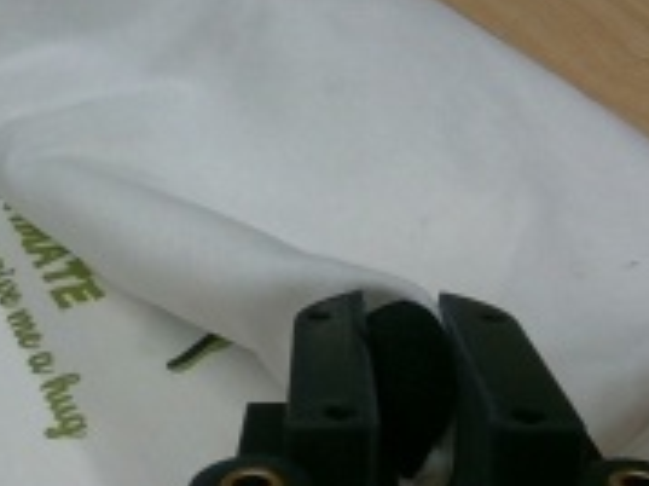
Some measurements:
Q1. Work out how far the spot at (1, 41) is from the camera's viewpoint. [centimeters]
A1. 23.3 centimeters

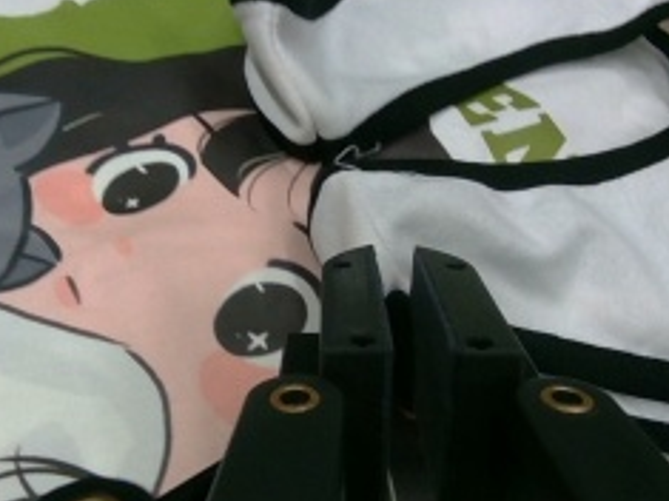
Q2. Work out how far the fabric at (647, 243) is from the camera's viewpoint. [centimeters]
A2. 14.6 centimeters

